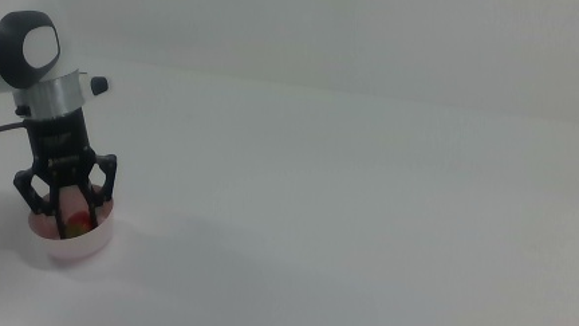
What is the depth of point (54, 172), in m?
1.06
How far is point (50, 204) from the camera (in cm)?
108.4
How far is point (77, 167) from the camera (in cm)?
106.7
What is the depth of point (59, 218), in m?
1.09
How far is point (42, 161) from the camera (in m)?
1.07
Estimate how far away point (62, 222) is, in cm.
109.7
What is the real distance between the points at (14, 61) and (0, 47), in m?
0.02
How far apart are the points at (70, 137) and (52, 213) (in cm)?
11.8
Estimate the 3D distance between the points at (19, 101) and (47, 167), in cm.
10.1
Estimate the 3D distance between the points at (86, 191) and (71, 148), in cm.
6.9
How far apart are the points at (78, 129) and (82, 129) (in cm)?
1.0
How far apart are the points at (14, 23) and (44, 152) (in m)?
0.20
